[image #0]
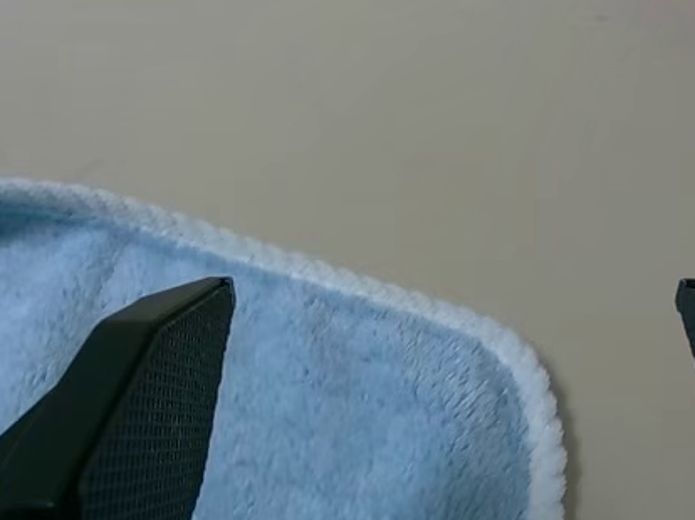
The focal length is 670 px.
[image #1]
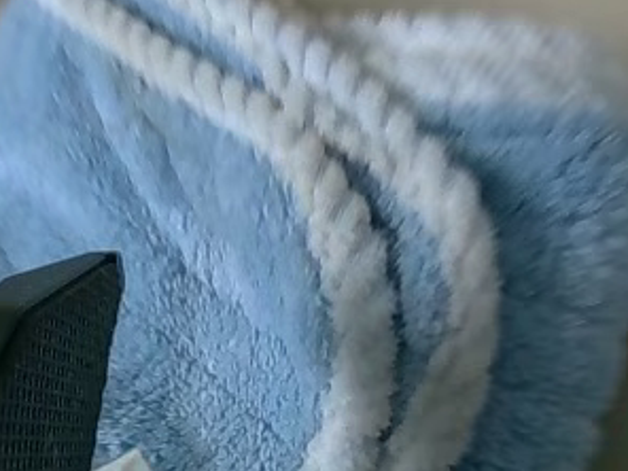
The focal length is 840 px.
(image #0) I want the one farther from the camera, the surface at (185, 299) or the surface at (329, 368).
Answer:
the surface at (329, 368)
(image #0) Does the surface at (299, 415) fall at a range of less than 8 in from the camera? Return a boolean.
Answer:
true
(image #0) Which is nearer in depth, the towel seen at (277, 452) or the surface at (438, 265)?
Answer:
the towel seen at (277, 452)
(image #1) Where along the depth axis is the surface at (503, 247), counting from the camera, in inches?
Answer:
4.5 in
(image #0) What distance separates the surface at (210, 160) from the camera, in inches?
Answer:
8.3 in
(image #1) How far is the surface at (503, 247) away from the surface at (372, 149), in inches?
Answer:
0.9 in
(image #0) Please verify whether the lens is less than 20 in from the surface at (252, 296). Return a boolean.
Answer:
true
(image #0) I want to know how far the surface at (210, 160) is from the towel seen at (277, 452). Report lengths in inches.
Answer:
3.9 in
